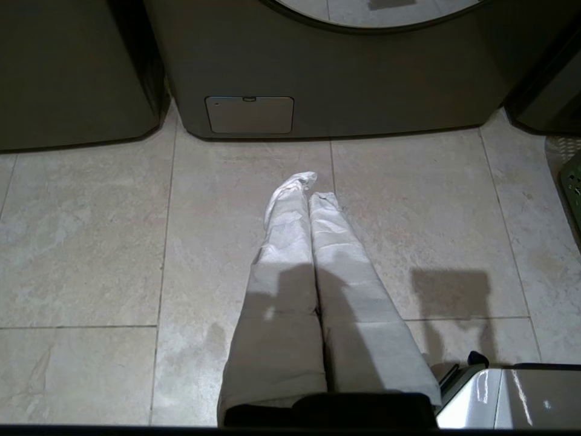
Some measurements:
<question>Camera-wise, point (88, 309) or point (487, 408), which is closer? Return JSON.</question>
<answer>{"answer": "point (487, 408)"}</answer>
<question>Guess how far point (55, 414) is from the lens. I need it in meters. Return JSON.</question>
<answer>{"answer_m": 0.655}</answer>
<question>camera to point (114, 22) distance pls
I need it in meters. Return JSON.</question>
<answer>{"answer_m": 0.612}</answer>
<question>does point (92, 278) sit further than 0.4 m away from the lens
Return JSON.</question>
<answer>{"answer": true}</answer>
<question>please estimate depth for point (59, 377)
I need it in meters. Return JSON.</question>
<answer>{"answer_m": 0.680}</answer>
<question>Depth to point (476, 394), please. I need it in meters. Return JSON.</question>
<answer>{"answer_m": 0.469}</answer>
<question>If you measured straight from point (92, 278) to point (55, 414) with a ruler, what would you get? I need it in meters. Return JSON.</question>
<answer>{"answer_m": 0.247}</answer>
